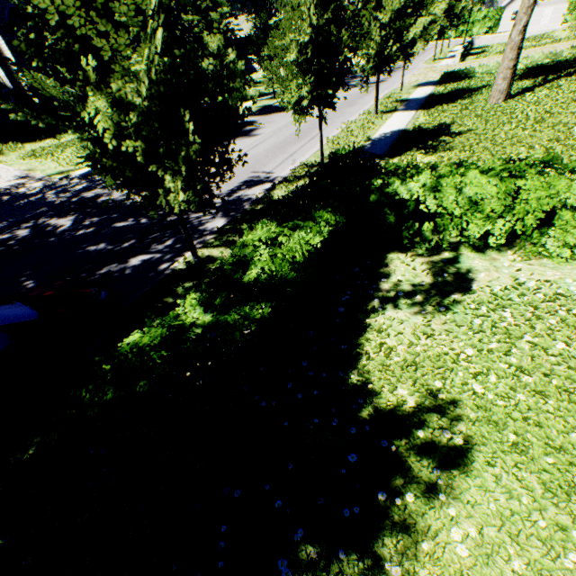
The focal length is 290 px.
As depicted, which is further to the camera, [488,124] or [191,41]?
[488,124]

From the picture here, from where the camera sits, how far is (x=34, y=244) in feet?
31.6

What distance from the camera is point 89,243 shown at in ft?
30.1

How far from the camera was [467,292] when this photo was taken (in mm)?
5039

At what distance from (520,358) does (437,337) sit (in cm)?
102

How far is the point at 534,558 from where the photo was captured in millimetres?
2500

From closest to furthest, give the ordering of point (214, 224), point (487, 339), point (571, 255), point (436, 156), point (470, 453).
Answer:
point (470, 453)
point (487, 339)
point (571, 255)
point (214, 224)
point (436, 156)

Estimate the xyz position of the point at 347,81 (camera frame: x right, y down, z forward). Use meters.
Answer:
(6.08, -20.97, 29.23)

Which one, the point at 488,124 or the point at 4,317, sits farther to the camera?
the point at 488,124

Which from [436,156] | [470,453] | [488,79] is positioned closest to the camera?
[470,453]

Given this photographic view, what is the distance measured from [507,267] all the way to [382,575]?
514 cm

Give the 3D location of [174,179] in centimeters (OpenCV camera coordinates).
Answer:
(-174, -166, 440)

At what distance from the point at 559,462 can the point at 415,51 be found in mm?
24045

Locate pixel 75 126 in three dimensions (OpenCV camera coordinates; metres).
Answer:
(-2.87, -2.18, 3.88)

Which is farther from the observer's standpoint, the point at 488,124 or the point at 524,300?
the point at 488,124

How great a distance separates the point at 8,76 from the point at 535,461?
31.7m

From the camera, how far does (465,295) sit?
5.04 m

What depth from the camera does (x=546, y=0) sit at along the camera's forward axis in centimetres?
5047

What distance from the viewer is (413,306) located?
512 cm

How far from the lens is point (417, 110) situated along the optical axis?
1648 centimetres

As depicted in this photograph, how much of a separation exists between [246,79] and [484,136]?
23.6 m

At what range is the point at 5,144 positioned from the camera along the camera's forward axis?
1988cm

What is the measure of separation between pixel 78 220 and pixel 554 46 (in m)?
37.5
